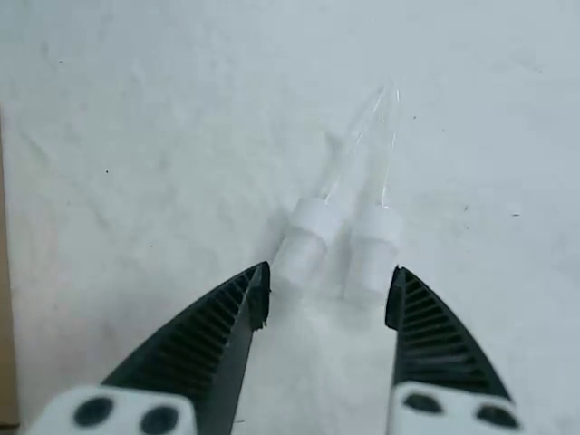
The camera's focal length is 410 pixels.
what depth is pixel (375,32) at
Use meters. 0.266 metres
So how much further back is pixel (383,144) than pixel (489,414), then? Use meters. 0.155 metres
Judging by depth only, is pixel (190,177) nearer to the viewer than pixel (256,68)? yes
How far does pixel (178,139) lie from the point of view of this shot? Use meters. 0.211 metres
